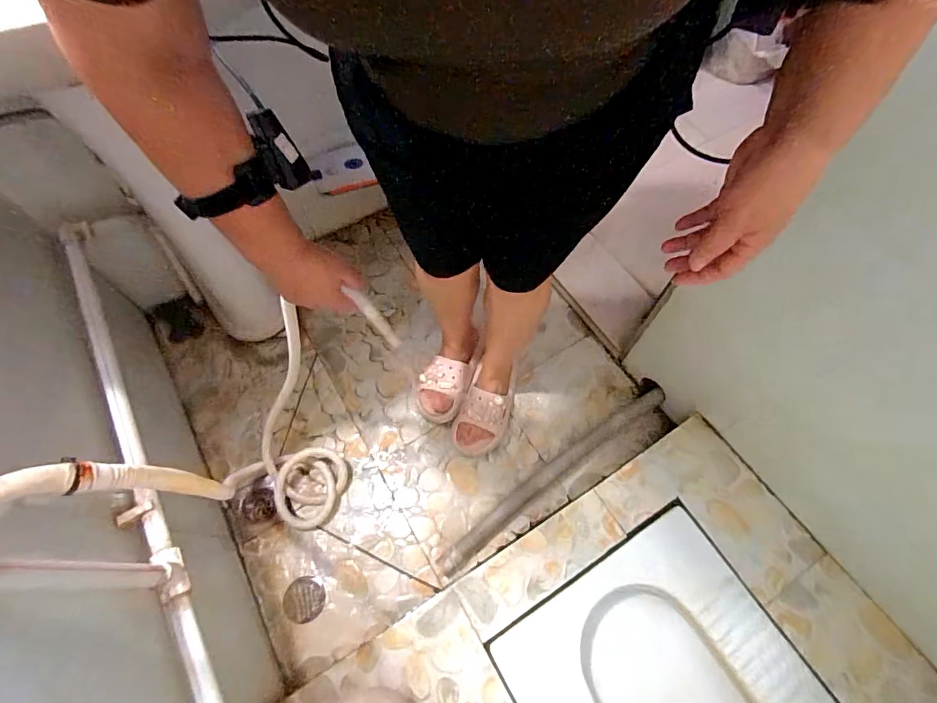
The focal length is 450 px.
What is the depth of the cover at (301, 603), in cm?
83.6
